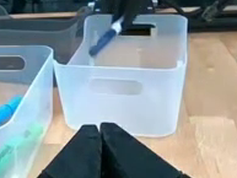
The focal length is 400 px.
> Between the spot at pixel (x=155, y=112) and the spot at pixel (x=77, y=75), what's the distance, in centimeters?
8.9 cm
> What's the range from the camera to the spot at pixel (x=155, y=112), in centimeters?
42.2 cm
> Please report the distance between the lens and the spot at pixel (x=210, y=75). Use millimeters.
567 mm
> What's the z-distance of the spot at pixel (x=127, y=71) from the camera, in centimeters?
40.6 cm
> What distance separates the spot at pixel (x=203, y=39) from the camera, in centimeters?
69.6 cm
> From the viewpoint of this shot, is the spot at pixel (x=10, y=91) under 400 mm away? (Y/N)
N
